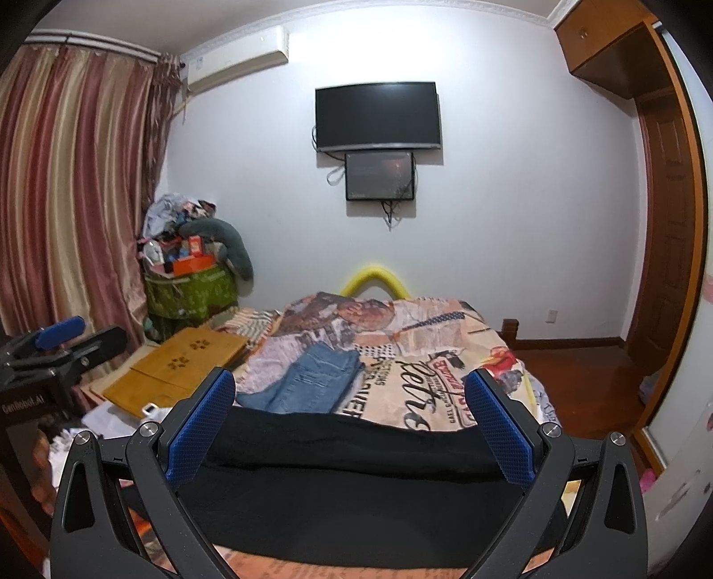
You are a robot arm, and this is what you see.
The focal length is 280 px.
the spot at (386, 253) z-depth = 1.665 m.
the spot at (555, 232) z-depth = 1.373 m.
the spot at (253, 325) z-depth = 1.156 m.
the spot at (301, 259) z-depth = 1.789 m.
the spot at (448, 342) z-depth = 0.760 m.
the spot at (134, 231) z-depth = 1.516 m.
